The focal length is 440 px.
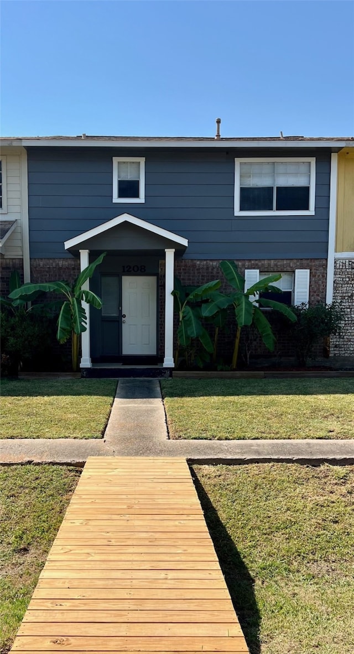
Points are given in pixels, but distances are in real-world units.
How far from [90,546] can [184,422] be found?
10.7 feet

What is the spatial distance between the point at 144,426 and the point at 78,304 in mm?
4331

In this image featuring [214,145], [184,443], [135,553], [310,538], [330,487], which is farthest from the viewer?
[214,145]

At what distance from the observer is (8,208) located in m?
11.8

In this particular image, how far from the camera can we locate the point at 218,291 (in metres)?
11.9

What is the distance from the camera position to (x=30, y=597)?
3242mm

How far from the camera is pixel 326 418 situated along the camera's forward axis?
6.96 meters

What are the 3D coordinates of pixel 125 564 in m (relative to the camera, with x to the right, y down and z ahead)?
(-0.38, 1.76, 3.25)

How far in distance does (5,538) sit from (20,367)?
734cm

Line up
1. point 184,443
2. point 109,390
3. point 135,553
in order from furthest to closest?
1. point 109,390
2. point 184,443
3. point 135,553

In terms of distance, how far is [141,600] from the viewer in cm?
285

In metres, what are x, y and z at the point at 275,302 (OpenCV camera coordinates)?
(2.38, -0.58, 10.52)

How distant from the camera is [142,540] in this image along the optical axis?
11.7ft

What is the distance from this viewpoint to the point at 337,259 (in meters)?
11.9

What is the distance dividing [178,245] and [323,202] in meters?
4.38

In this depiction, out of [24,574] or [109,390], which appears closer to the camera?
[24,574]

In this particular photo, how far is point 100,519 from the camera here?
384cm

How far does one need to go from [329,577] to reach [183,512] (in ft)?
4.27

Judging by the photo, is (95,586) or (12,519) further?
(12,519)

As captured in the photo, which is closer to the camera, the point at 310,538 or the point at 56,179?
the point at 310,538

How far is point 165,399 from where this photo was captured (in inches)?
320

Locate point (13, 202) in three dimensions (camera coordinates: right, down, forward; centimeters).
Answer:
(-440, -334, 1177)

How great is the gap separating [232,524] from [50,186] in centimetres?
1017
